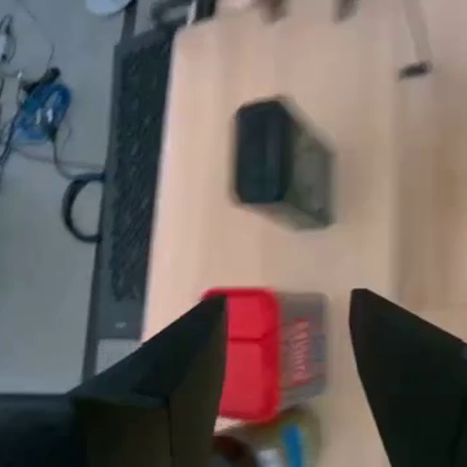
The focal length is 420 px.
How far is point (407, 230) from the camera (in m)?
0.401
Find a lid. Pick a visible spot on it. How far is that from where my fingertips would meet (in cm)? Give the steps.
Where the fingertips would meet: pixel (295, 311), depth ≈ 11.0 cm
Lid: pixel (251, 395), depth ≈ 20.4 cm
Ahead = object depth - fingertip depth = 20.4 - 11.0 = 9.4 cm
Right of the fingertips ≈ -1.3 cm
Down from the fingertips ≈ 5.8 cm
Distance = sqrt(ahead^2 + right^2 + down^2) = sqrt(9.4^2 + (-1.3)^2 + 5.8^2) = 11.1 cm
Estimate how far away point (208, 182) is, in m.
0.336
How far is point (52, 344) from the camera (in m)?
1.627
